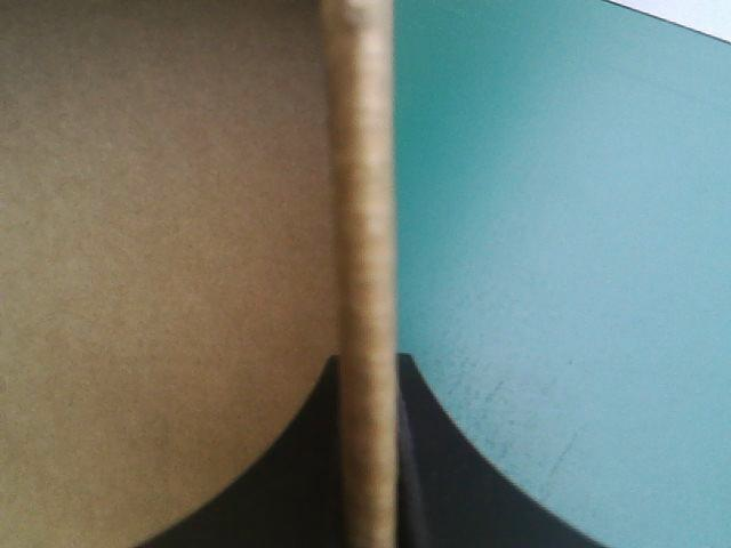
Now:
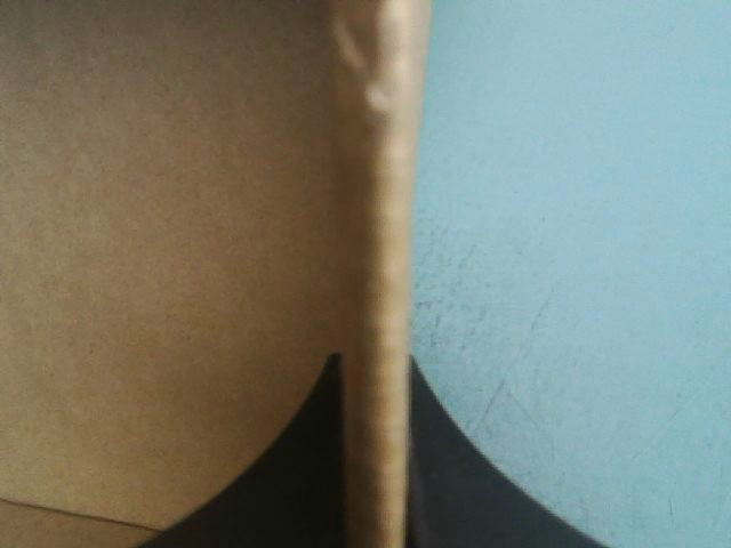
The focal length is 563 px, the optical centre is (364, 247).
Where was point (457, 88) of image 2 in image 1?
[494, 234]
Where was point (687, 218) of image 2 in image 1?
[717, 376]
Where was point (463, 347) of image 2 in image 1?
hidden
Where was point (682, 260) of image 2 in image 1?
[712, 419]
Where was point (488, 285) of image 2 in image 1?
[512, 423]
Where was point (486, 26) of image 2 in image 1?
[524, 182]
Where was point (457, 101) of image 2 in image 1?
[494, 245]
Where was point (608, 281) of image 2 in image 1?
[633, 432]
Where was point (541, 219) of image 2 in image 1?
[569, 363]
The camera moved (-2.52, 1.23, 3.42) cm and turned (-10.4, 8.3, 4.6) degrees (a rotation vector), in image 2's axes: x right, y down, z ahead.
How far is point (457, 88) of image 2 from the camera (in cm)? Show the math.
In image 1: (494, 234)
Lens distortion: small
With the camera's turn undone = (494, 234) rotated by (10.4, -8.3, -4.6) degrees = (407, 124)
Disparity in x = 407 − 457 = -50 px
Pixels from centre = 407 − 364 = 43 px
Depth = (focal length × move right − pixels from centre × move ahead) / disparity = (563 × (-2.52) − 43 × 3.42) / (-50) = (-1418.76 − 147.06) / (-50) = -1565.82 / (-50) = 31.3 cm
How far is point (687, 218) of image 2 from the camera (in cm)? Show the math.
In image 1: (717, 376)
Lens distortion: small
With the camera's turn undone = (717, 376) rotated by (10.4, -8.3, -4.6) degrees = (611, 243)
Disparity in x = 611 − 687 = -76 px
Pixels from centre = 611 − 364 = 247 px
Depth = (focal length × move right − pixels from centre × move ahead) / disparity = (563 × (-2.52) − 247 × 3.42) / (-76) = (-1418.76 − 844.74) / (-76) = -2263.5 / (-76) = 29.8 cm
